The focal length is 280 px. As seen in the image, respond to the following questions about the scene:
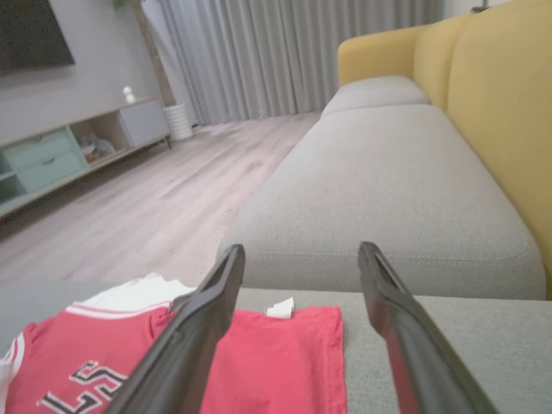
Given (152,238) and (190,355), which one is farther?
(152,238)

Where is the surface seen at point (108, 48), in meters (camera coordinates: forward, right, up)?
(2.778, -1.533, 1.454)

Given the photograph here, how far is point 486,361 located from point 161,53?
12.812 ft

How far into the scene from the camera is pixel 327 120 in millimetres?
1244

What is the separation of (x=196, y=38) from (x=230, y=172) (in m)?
2.37

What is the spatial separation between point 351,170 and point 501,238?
33.2 centimetres

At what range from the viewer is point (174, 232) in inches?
53.70

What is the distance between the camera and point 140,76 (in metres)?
3.10

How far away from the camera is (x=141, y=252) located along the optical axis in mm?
1255

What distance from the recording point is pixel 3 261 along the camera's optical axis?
1448mm

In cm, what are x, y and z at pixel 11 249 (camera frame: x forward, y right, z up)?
(157.5, -143.4, -23.0)

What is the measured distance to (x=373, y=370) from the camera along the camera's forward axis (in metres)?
0.22

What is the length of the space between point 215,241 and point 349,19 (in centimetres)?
287.5

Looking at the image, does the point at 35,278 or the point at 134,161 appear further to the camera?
the point at 134,161

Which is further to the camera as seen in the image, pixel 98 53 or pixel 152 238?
pixel 98 53

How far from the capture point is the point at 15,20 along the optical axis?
199.4 centimetres

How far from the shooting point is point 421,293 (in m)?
0.39
